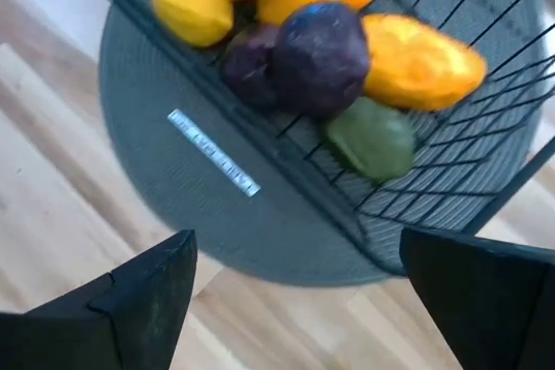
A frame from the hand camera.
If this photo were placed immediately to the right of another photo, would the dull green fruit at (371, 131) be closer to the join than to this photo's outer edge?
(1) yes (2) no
(2) no

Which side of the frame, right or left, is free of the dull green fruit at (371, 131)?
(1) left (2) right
(1) left

